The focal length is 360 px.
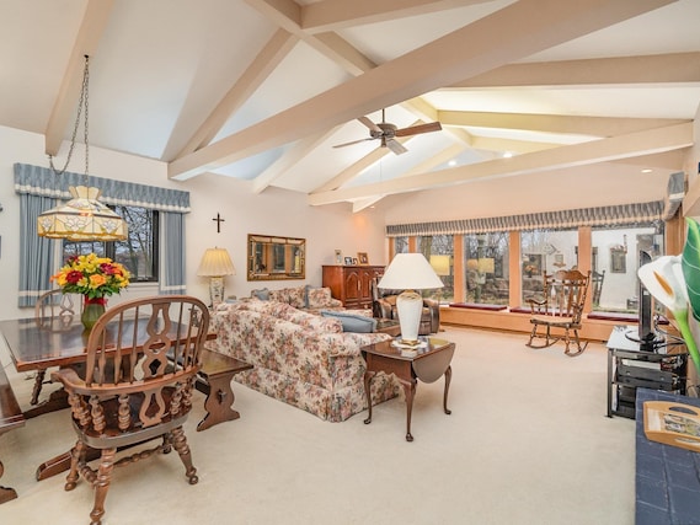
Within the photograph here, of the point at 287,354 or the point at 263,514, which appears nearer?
the point at 263,514

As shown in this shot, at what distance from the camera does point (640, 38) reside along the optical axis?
2.45 m

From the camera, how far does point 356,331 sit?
3.27 meters

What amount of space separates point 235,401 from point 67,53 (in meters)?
3.41

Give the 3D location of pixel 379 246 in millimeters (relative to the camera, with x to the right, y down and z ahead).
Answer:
(735, -397, 8937)

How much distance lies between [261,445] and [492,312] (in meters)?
5.46

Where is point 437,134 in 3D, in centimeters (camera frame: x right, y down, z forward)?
(148, -216, 608)

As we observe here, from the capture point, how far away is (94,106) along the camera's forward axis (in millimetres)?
3949

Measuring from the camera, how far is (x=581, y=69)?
283cm

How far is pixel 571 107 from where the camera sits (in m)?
3.85

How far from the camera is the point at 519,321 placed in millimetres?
6482

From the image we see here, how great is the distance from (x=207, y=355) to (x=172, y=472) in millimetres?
1145

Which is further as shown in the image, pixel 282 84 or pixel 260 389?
pixel 282 84

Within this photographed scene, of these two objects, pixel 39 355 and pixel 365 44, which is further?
pixel 365 44

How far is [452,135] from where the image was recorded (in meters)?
5.58

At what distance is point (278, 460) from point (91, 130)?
14.3ft

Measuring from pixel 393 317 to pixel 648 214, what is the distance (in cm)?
429

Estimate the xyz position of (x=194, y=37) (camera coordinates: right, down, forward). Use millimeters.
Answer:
(-1414, -2057, 3316)

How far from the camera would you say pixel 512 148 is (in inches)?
223

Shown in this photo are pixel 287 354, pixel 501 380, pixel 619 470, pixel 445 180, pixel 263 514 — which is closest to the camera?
pixel 263 514

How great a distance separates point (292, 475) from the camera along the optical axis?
2.13 metres

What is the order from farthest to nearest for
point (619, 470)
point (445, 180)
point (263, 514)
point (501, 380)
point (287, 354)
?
point (445, 180) > point (501, 380) > point (287, 354) > point (619, 470) > point (263, 514)

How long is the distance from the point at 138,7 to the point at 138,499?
3.51m
